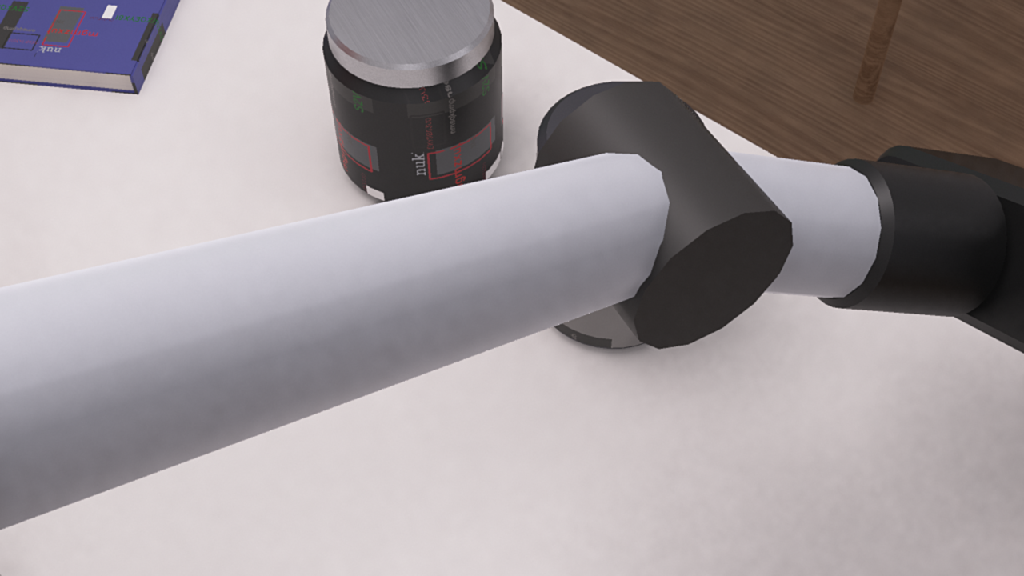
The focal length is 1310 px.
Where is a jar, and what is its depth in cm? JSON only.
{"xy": [414, 93], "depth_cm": 61.3}
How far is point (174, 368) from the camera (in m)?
0.26
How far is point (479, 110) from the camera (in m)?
0.64
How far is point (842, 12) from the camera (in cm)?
188.7
